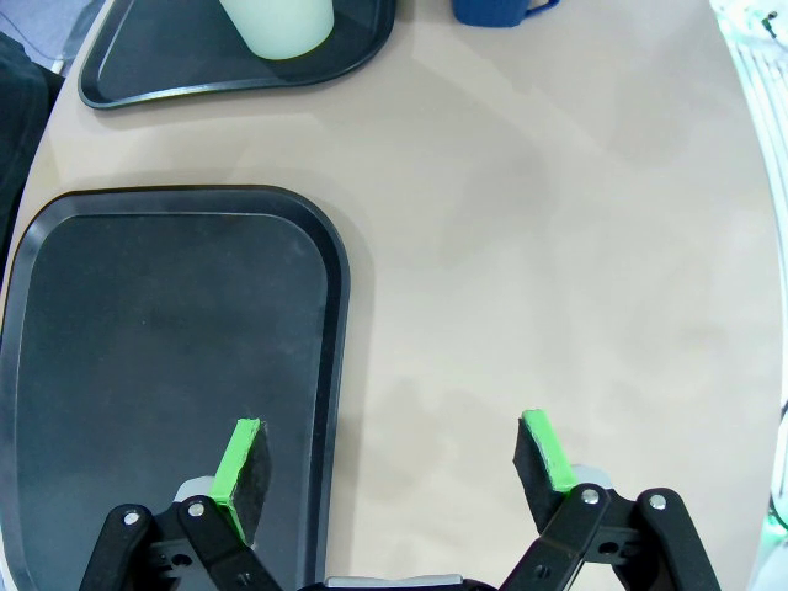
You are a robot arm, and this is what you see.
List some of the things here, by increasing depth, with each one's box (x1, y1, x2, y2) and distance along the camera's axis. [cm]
light green cup: [219, 0, 334, 60]; 24.3 cm
black tray: [0, 187, 348, 591]; 24.8 cm
black tray: [80, 0, 396, 108]; 28.9 cm

